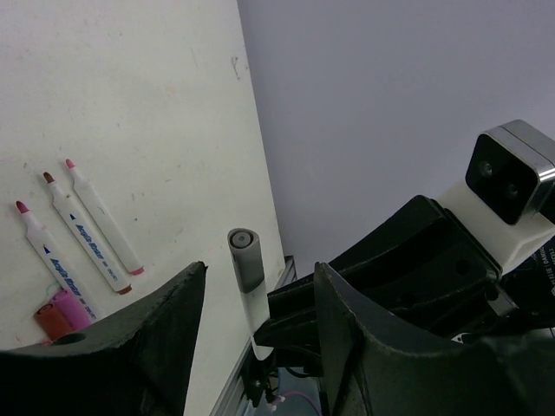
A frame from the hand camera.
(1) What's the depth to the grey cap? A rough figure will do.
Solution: 130 mm
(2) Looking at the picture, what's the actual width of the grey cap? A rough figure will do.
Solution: 11 mm
